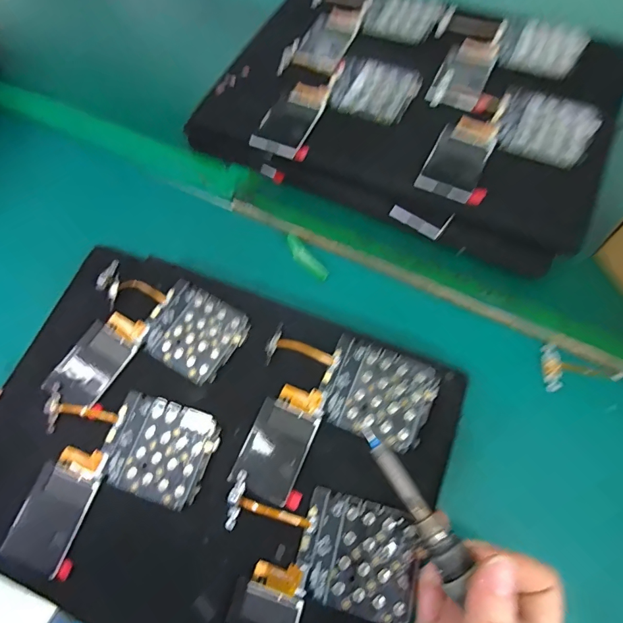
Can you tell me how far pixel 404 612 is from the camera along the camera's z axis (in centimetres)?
25.4

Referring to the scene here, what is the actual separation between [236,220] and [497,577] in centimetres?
33.6

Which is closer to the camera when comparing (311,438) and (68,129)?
(311,438)

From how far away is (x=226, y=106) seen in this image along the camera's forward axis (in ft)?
1.329

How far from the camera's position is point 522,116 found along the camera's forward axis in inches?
14.17

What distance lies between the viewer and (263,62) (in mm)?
409

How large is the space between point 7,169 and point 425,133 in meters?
0.465

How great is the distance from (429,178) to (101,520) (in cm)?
34.8

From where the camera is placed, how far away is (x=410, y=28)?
42.3cm

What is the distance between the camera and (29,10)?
66.6 centimetres

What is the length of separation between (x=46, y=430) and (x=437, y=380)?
28.9 centimetres

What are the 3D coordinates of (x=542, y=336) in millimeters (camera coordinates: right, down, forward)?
(182, 20, 335)

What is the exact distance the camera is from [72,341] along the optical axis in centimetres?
33.7

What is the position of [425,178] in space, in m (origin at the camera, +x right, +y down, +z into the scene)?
(0.091, -0.106, 0.338)

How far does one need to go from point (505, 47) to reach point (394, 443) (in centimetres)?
37.6

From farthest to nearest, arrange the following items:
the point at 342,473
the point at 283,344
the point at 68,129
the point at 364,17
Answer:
the point at 68,129, the point at 364,17, the point at 283,344, the point at 342,473

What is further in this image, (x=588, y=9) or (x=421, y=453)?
(x=588, y=9)

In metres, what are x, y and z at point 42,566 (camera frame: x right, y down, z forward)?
(-0.178, 0.169, 0.280)

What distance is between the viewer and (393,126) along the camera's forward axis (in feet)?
1.211

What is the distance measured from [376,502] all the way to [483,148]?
0.289 meters

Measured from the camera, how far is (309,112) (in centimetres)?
38.1

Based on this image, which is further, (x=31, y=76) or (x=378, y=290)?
(x=31, y=76)

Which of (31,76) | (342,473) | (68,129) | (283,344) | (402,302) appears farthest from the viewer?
(31,76)
